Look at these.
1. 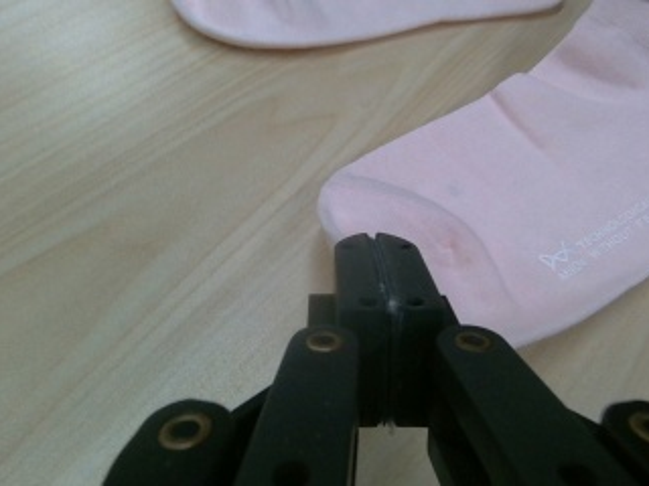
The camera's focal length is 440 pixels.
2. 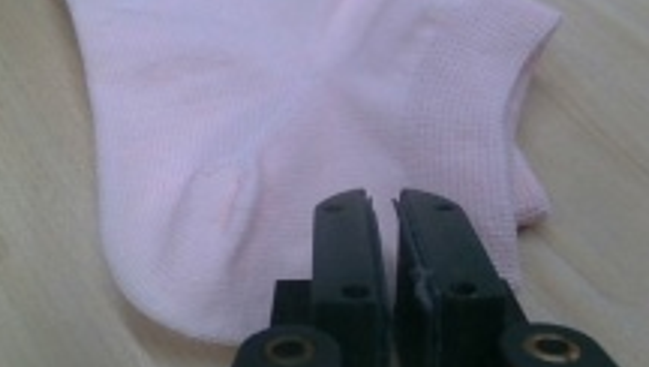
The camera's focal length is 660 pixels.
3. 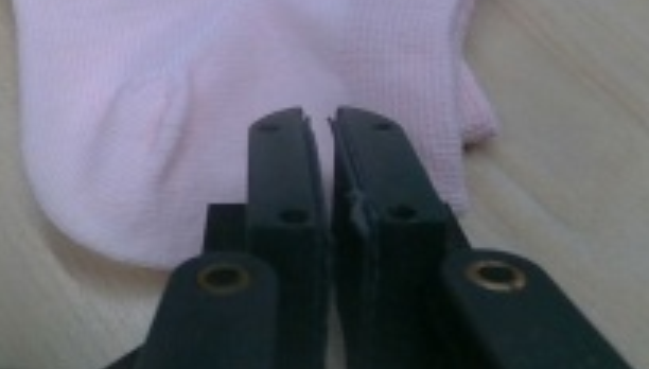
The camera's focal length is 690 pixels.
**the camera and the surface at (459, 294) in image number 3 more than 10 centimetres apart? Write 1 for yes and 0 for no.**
0

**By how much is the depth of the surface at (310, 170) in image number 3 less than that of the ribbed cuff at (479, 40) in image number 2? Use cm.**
5.0 centimetres

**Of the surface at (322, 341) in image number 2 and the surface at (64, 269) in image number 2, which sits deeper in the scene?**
the surface at (64, 269) in image number 2

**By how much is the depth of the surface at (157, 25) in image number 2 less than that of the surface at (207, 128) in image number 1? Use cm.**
2.5 centimetres

